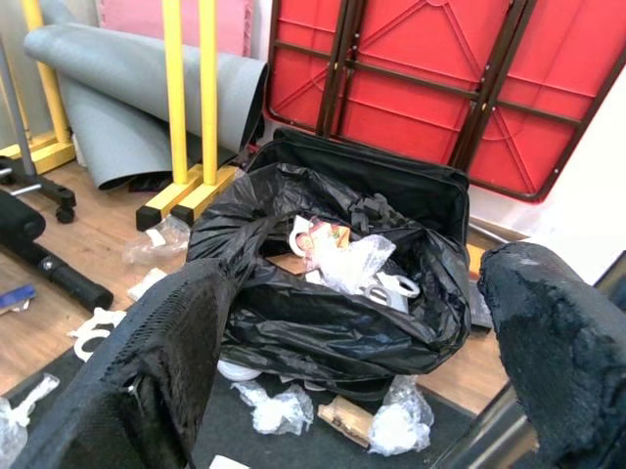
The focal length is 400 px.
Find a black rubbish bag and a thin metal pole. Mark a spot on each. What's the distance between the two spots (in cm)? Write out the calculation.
Black rubbish bag: pixel (291, 327), depth ≈ 70.0 cm
Thin metal pole: pixel (18, 122), depth ≈ 99.0 cm
Gap across the image ≈ 82.1 cm
Depth gap = 99.0 - 70.0 = 29.0 cm
Straight-line distance = √(gap across the image² + depth gap²) = √(82.1² + 29.0²) = 87.1 cm
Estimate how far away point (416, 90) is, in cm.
106.8
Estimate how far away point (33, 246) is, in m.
0.836
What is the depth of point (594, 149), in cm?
102.7
